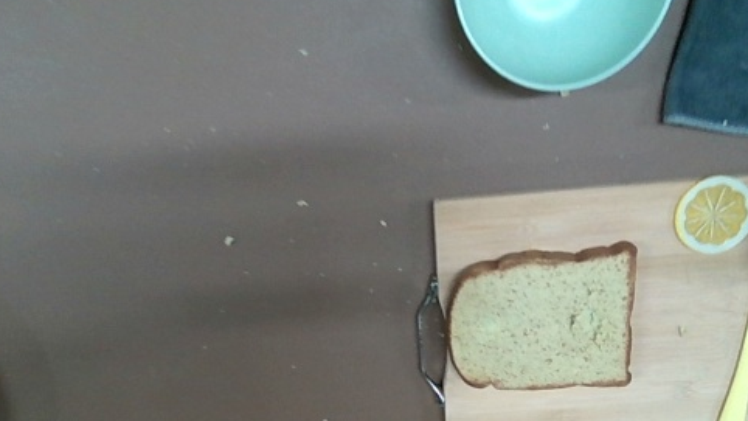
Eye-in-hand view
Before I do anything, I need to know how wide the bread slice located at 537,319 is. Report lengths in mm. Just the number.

142

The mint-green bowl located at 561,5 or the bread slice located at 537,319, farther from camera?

bread slice

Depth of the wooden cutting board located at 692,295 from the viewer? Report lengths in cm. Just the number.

46.9

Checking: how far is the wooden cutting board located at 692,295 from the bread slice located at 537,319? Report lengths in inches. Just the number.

5.0

